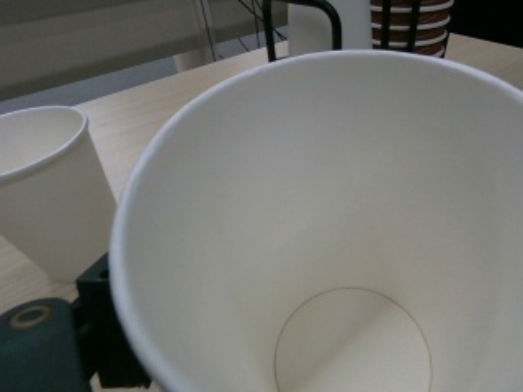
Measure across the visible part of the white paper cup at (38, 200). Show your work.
Real span ~ 10.6 cm
Opposite edges: (9, 114), (66, 281)
Apparent span = sqrt((66 - 9)**2 + (281 - 114)**2) = 176 px
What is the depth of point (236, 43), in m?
1.89
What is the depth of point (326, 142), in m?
0.11
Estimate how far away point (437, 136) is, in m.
0.10
